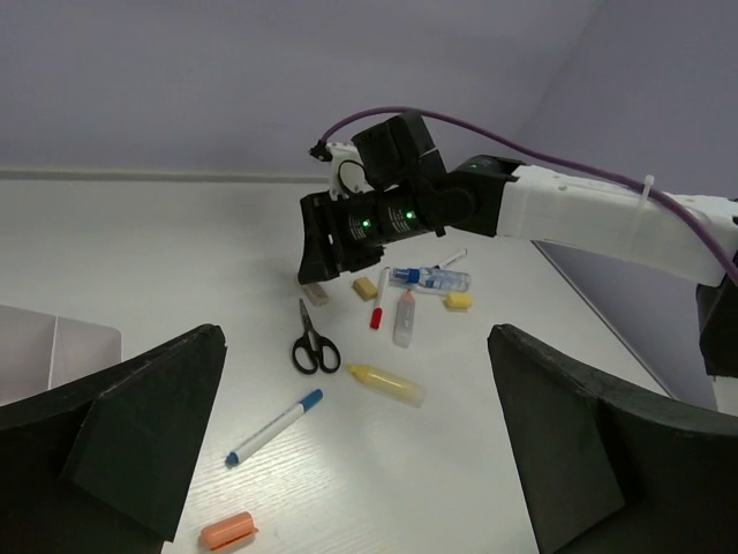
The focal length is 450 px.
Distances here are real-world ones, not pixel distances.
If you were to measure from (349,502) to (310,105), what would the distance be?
22.72 inches

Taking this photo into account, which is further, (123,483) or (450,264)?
(450,264)

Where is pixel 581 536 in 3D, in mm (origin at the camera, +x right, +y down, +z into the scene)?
(41, 49, 87)

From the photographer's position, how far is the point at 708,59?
2.252 feet

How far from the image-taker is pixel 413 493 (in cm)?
46.4

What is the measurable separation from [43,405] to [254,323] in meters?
0.46

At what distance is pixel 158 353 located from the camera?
114mm

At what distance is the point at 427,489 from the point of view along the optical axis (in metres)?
0.47

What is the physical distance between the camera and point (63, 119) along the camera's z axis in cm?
57.6

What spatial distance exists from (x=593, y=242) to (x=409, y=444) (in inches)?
11.25

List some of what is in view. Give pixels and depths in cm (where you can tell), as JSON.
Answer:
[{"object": "clear tube", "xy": [405, 320]}, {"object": "red-capped pen", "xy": [378, 302], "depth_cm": 63.0}]

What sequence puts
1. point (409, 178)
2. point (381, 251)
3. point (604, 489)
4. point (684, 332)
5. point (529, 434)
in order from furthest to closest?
point (684, 332), point (381, 251), point (409, 178), point (529, 434), point (604, 489)

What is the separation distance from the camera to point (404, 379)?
1.818 ft

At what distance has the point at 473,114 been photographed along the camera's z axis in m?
0.89

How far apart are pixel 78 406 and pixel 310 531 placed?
38.1 cm

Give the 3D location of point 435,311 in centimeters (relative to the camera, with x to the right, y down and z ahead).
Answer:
(9.3, 4.0, 66.7)

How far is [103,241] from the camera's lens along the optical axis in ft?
1.76

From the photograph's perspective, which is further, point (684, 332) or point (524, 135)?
point (524, 135)
